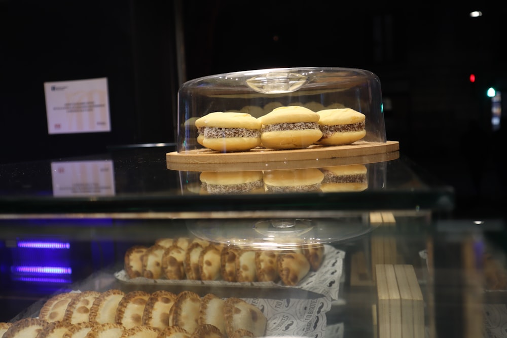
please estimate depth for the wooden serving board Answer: 74.4 cm.
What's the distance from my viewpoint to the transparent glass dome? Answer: 90.5 cm.
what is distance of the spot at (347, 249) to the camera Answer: 75.5 cm.
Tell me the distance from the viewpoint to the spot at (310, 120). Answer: 79.4 cm.
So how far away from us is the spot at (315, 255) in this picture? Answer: 76.0 cm.
